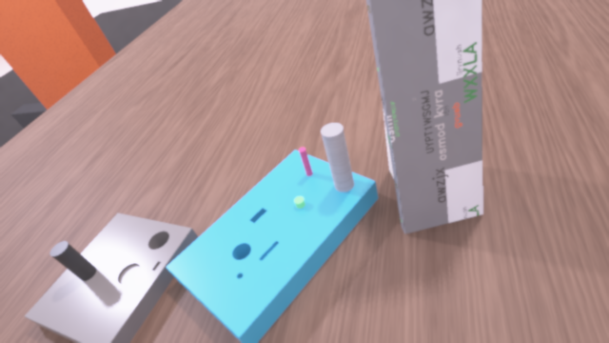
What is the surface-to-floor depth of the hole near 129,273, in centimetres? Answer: Around 0.3 centimetres.
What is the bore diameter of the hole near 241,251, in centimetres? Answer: Around 1.7 centimetres.
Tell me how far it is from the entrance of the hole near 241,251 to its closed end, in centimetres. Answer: Around 1.8 centimetres.
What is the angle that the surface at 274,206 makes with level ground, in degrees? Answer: Around 0 degrees.
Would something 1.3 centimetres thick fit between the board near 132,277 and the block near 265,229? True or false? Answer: False.
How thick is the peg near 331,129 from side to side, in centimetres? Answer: Around 1.9 centimetres.
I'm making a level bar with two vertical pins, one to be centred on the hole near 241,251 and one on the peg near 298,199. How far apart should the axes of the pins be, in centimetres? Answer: Around 6.8 centimetres.
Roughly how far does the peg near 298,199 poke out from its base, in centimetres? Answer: Around 0.7 centimetres.
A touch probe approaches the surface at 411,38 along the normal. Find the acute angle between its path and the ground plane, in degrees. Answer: Around 11 degrees.
